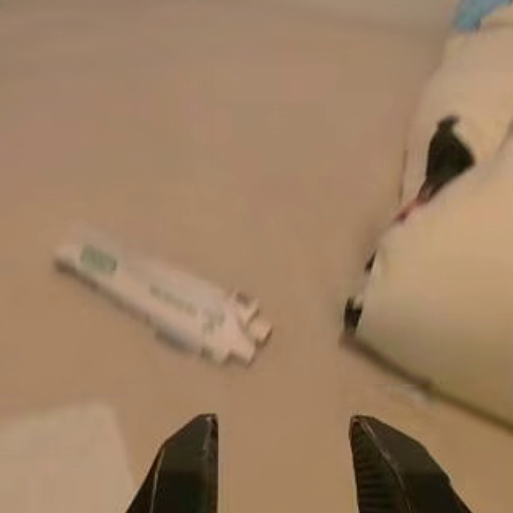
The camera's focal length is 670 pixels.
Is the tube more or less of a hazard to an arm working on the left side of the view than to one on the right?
More.
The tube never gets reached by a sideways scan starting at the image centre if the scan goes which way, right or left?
Right.
